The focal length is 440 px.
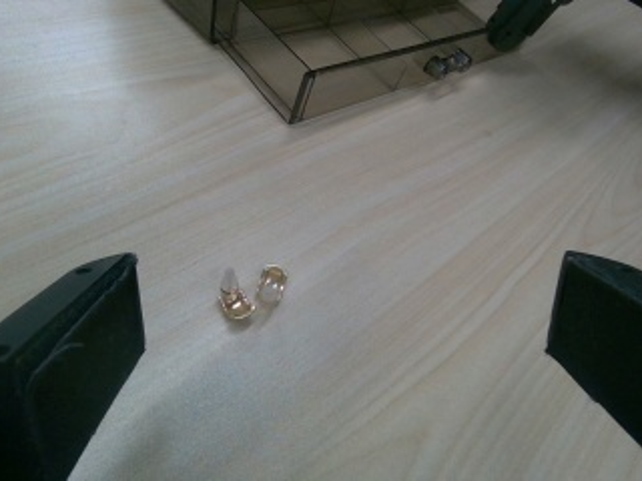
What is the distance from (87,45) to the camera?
210mm

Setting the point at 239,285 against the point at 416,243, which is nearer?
the point at 239,285

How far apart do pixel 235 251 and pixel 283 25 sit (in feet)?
0.549

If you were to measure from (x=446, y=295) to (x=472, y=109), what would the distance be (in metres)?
0.143

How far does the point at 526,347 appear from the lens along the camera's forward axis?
17.6 centimetres

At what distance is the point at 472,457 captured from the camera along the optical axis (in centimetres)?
14.5

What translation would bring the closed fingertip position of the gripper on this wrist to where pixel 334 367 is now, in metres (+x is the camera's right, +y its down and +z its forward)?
(0.000, 0.036, 0.036)

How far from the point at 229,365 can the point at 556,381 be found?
0.125 meters

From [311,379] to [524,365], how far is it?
8.6cm

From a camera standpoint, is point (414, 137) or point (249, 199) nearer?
point (249, 199)

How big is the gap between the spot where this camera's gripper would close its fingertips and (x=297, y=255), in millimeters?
61

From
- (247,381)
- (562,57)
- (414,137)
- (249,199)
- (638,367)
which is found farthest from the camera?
(562,57)

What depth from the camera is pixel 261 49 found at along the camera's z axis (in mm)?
220

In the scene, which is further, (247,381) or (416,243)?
(416,243)

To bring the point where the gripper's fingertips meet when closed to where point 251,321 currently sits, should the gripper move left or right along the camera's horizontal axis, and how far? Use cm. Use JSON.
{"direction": "left", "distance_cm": 2.9}

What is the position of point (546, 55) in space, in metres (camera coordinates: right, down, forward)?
(0.176, -0.145, 0.345)

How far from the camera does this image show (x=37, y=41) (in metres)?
0.203

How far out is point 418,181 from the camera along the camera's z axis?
218 millimetres

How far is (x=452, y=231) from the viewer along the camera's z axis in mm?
204

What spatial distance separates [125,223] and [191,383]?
6.6 centimetres

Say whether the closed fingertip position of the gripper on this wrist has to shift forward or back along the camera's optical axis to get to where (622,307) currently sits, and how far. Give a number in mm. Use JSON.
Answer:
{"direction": "back", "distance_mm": 38}

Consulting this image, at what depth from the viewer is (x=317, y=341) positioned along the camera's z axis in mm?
154

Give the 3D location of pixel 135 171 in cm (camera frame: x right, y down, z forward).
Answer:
(-7.6, -2.8, 17.5)

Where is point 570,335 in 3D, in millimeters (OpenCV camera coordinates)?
(50, 19, 88)

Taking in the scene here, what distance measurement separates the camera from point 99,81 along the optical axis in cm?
19.9

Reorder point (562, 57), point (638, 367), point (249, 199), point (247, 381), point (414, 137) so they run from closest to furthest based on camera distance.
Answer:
point (638, 367), point (247, 381), point (249, 199), point (414, 137), point (562, 57)

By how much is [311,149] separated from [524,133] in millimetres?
143
